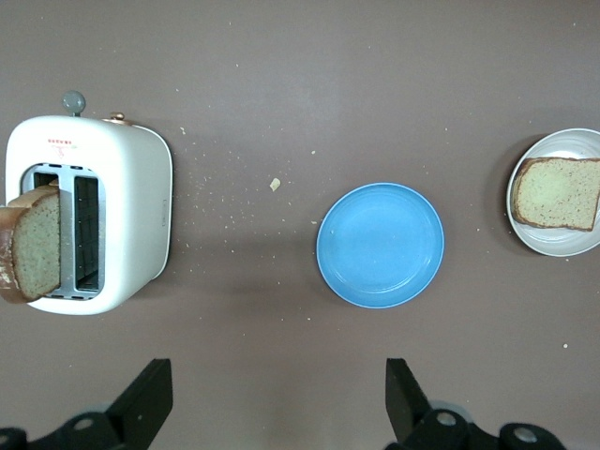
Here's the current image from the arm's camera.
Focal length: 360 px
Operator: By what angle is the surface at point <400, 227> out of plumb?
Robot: 87 deg
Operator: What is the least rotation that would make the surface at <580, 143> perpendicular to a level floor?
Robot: 75 deg
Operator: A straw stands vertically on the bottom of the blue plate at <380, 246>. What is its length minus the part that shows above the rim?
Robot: 16mm
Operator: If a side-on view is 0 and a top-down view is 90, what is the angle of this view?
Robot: 80 deg
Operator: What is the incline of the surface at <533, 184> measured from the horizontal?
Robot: 3 deg
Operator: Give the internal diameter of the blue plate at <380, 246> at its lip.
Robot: 186mm
